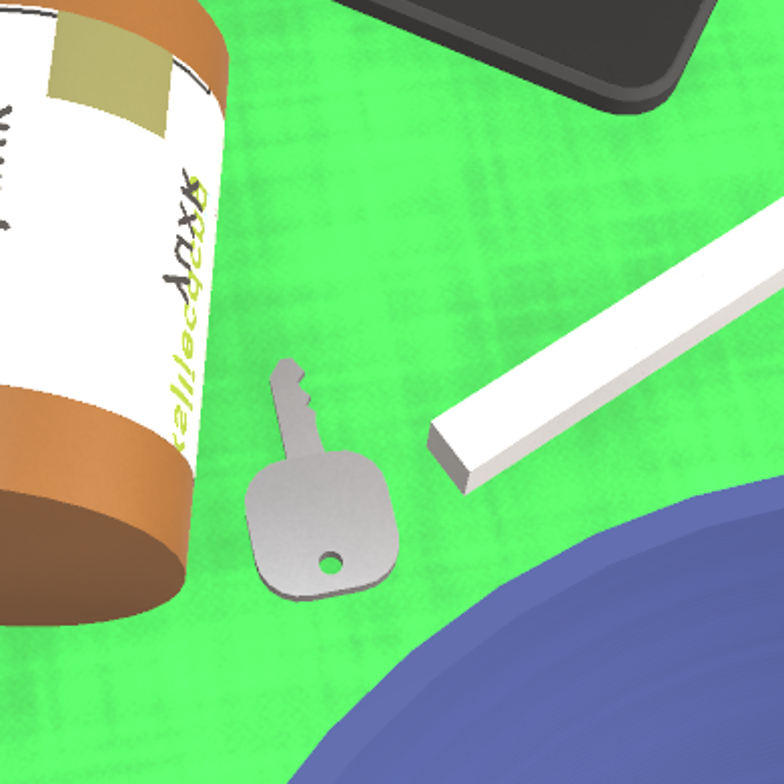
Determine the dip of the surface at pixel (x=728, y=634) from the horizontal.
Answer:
53°
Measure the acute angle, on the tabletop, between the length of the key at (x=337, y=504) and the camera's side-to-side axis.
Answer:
77°
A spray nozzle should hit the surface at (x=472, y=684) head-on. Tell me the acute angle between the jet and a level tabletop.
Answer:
30°
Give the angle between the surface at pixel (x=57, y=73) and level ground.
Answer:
14°
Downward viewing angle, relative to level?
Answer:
66°
